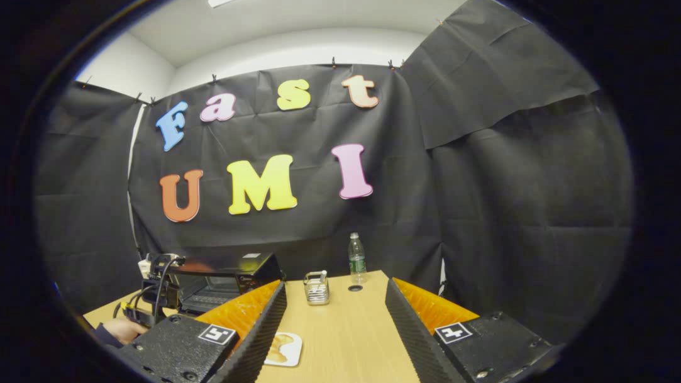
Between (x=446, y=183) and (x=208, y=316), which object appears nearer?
(x=208, y=316)

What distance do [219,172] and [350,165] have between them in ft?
2.301

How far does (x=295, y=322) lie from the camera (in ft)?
1.464

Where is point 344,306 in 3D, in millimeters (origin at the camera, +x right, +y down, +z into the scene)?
(15, 402, 531)

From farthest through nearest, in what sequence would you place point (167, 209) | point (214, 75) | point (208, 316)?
point (214, 75) > point (167, 209) > point (208, 316)

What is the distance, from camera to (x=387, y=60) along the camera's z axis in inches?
49.37

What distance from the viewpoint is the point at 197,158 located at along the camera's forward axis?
0.935m

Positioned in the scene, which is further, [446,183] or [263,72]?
[263,72]

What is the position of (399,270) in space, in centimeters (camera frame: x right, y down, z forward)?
(30.9, 45.7, 93.5)

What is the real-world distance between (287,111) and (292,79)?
317 mm

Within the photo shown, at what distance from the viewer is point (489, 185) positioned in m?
0.654

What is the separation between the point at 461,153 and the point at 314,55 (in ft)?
4.374

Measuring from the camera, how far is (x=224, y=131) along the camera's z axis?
0.988m

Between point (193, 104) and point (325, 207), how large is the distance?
121.7 cm

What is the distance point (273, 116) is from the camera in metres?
1.052

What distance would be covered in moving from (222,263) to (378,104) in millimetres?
1198

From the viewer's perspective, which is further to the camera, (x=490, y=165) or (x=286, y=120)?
(x=286, y=120)

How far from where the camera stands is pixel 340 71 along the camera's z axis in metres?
1.170

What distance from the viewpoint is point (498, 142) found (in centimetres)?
58.4

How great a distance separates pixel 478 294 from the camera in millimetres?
647

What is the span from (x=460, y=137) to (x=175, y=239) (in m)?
1.591

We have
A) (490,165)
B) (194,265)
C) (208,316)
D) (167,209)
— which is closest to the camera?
(208,316)

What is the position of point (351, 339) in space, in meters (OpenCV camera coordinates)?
(0.030, 0.389, 0.352)
